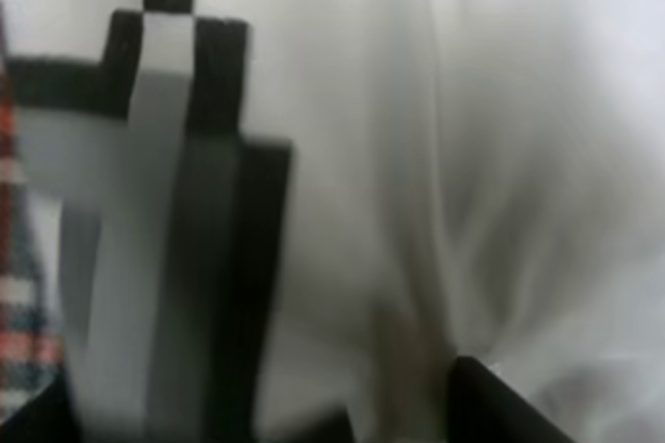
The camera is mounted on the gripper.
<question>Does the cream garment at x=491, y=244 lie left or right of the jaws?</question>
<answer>right</answer>
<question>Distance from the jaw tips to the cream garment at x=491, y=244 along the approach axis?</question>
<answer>0.036 meters</answer>
